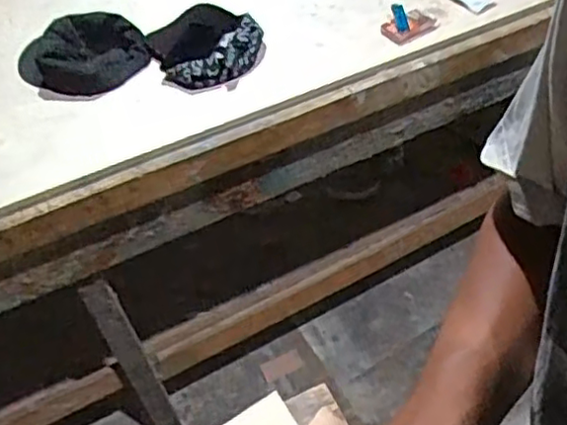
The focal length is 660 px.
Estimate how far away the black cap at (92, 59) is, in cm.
124.2
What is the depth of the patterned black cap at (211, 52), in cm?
124.8
